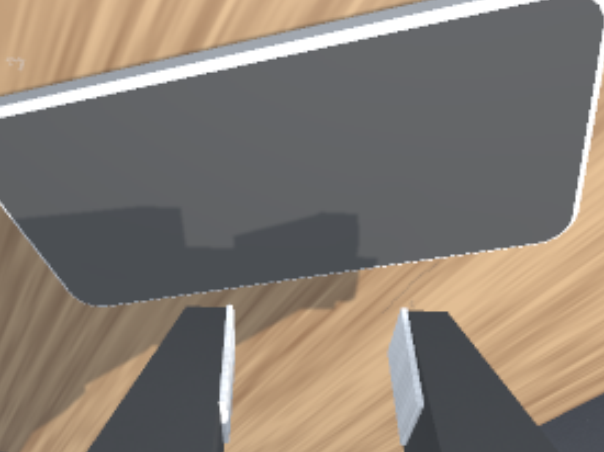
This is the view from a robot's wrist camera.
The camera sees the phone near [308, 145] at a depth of 0.138 m.
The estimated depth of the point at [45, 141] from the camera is 0.136 m.
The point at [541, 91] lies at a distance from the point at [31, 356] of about 0.192 m.
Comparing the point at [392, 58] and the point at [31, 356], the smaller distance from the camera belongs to the point at [392, 58].
